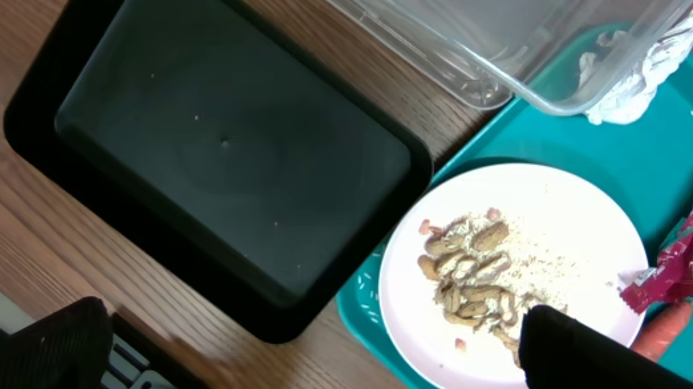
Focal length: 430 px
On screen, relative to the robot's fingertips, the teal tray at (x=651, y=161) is higher.
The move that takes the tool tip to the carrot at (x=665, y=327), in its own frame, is 25.0 cm right, 16.4 cm down and 15.5 cm forward.
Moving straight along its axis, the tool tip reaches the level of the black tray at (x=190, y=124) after 24.5 cm.
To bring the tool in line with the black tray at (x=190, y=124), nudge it left.
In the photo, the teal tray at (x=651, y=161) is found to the right of the gripper.
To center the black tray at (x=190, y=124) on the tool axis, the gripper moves 9.8 cm left and 4.3 cm down.
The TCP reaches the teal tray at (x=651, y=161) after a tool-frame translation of 23.7 cm right, 5.6 cm down and 20.5 cm forward.
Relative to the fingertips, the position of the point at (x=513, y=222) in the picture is higher.
